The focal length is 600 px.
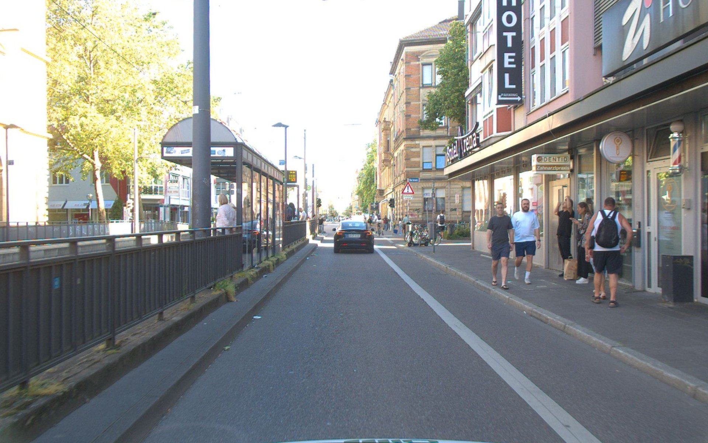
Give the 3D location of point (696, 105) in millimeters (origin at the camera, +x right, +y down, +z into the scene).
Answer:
(5306, -1681, 9376)

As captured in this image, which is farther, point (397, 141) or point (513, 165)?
point (397, 141)

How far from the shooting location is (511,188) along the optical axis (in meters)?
20.4

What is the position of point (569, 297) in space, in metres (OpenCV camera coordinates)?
(3.90, 1.40, 11.05)

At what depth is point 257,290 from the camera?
37.9 ft

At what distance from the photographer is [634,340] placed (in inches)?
288

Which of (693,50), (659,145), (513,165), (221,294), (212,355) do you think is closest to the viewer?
(212,355)

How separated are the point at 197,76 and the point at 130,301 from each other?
4.90 m

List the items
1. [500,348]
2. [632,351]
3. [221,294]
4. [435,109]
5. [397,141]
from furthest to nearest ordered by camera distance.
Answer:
[397,141]
[435,109]
[221,294]
[500,348]
[632,351]

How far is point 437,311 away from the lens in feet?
33.4

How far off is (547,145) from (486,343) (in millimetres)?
10059

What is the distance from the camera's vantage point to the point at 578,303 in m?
10.2

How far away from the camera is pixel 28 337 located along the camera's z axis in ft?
12.5

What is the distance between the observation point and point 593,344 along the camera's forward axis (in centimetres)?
761

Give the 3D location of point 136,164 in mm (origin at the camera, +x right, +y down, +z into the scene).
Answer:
(-15567, -3531, 41436)

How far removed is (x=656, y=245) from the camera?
35.8 ft

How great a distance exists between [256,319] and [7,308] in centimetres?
569

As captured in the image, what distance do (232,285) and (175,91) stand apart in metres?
46.1

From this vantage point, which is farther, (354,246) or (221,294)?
(354,246)

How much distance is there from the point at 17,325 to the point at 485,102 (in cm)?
2014

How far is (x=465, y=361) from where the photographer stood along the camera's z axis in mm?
6578

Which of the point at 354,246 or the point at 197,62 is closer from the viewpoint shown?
the point at 197,62

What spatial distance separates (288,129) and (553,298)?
14.3m
